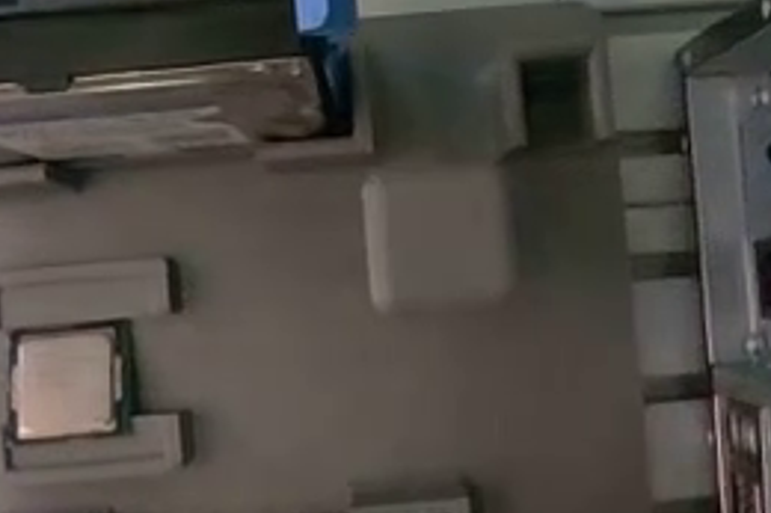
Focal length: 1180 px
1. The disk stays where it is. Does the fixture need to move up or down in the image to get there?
up
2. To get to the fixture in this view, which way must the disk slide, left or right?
right
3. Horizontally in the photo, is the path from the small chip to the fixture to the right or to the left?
right
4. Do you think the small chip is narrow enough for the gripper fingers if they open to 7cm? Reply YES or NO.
YES
